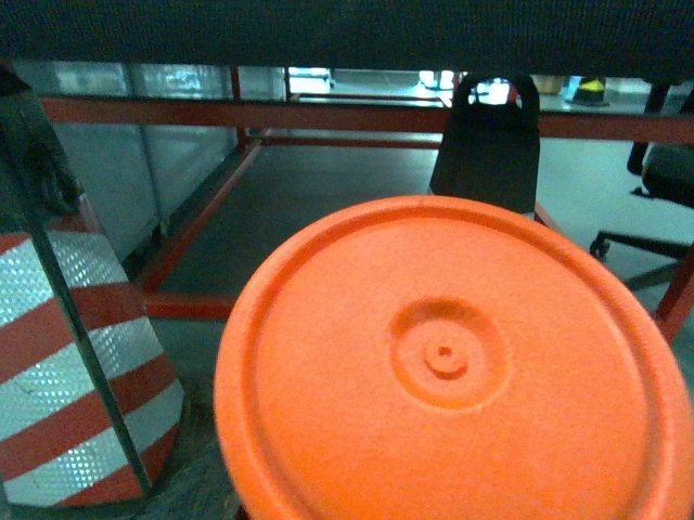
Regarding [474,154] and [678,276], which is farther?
[678,276]

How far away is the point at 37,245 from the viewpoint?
458mm

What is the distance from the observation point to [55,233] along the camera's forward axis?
0.48 meters

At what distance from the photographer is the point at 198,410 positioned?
0.80 meters

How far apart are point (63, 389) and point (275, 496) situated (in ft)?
1.84

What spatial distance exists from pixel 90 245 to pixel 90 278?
4.2 cm

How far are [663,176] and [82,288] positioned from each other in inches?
44.82

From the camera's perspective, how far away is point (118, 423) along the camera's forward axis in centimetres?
57.4

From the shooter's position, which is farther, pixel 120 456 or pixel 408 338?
pixel 120 456

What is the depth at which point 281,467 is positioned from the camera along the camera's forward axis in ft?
0.32

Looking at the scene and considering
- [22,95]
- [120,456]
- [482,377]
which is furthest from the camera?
[120,456]

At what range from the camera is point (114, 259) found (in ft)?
1.95

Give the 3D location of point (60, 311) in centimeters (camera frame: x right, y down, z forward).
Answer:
(-33.1, 4.7, 48.9)

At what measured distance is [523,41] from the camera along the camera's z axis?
0.483 feet

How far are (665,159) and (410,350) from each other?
1.18 meters

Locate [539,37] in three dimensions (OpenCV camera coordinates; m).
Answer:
(0.062, -0.078, 0.146)

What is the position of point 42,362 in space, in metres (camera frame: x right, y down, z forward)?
(-0.367, 0.109, 0.511)

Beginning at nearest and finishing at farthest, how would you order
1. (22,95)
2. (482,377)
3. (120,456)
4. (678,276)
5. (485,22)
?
(482,377) < (485,22) < (22,95) < (120,456) < (678,276)

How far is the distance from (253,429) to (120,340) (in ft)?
1.85

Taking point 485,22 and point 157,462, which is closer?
point 485,22

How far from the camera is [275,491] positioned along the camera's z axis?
95 millimetres

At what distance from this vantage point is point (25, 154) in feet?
1.46
